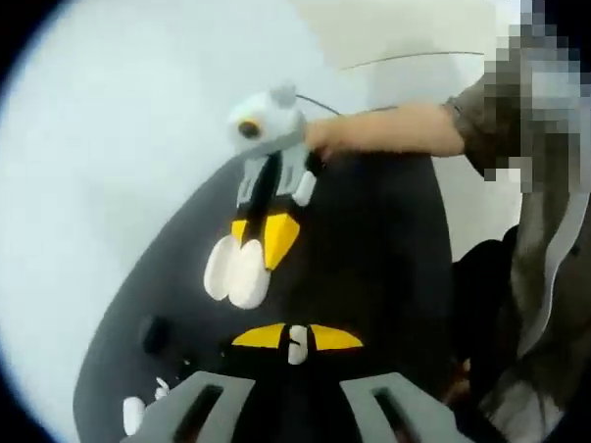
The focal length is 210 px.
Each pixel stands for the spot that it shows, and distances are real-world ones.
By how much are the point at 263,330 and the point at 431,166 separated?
0.270 meters

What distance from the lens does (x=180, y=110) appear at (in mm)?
615

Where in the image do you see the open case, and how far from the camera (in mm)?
[235, 272], 180 mm

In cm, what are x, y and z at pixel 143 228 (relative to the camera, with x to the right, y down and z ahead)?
(-47.5, 1.8, 52.2)

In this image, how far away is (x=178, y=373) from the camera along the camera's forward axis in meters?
0.147

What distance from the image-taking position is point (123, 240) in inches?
18.04

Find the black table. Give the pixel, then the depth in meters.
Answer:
(370, 272), 0.158 meters

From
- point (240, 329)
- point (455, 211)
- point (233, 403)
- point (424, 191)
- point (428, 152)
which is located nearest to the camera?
point (233, 403)

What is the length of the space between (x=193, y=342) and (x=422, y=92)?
75.2cm

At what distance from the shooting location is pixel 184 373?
0.143 meters

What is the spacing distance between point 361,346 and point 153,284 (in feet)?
1.300

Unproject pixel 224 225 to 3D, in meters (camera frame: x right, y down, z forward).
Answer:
(-0.123, 0.007, 0.347)

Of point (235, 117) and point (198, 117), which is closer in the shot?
point (235, 117)

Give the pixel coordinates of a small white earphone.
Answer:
[295,345]

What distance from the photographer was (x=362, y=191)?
24.7 cm

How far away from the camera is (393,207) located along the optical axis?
0.202 m

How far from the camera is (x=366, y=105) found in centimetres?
54.7

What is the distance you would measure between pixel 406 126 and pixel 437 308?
0.797 ft

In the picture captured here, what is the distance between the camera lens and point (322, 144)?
0.263 meters

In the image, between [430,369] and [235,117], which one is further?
[235,117]
